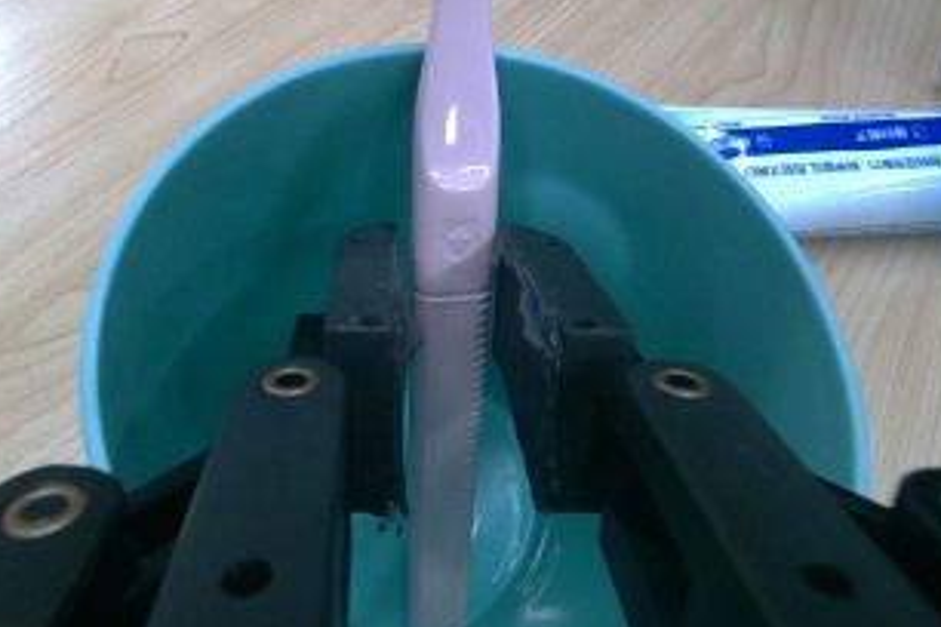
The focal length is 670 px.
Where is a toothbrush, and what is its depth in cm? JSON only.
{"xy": [456, 115], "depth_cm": 8.6}
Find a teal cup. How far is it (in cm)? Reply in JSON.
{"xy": [284, 173], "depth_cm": 9.4}
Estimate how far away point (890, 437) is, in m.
0.187
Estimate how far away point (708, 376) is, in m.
0.073
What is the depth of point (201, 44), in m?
0.221
